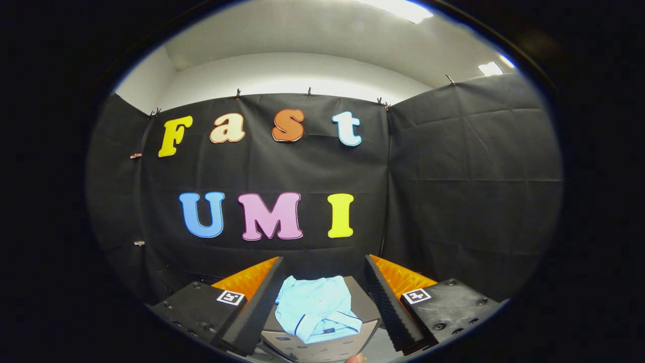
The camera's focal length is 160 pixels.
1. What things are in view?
Colourful letters, black curtains, light blue cloth, dark box-like object, gripper jaws, ceiling lights.
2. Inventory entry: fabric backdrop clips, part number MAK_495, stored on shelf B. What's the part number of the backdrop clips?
The part number of the backdrop clips is MAK_495.
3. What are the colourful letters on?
The colourful letters are on a black curtain.
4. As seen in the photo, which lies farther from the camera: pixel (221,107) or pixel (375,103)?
pixel (375,103)
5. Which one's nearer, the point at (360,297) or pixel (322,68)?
point at (360,297)
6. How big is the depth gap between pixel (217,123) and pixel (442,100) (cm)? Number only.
16.0
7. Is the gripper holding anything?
No, its jaws are open and don't appear to be holding anything.
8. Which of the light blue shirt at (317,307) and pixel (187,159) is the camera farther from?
pixel (187,159)
